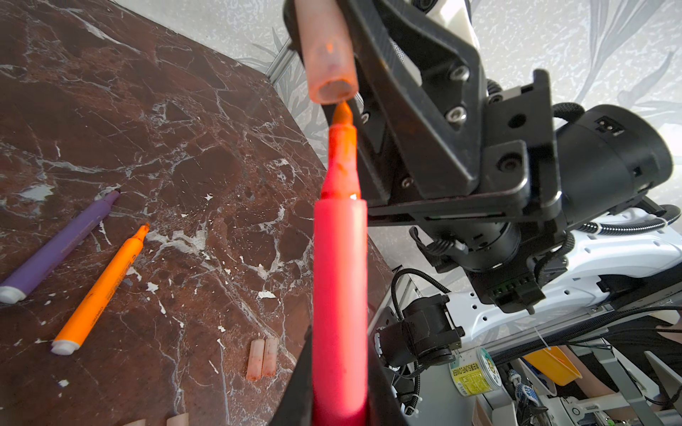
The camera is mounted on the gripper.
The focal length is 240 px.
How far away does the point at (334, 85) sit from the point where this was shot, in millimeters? 70
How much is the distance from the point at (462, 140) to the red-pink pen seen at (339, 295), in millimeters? 68
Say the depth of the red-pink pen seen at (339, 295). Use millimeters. 61
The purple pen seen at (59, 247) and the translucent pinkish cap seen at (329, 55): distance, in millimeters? 277
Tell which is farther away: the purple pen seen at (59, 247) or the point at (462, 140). purple pen seen at (59, 247)
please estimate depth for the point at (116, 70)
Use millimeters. 352
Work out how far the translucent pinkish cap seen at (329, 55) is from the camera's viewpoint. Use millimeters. 67
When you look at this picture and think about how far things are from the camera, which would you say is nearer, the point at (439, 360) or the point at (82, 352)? point at (82, 352)
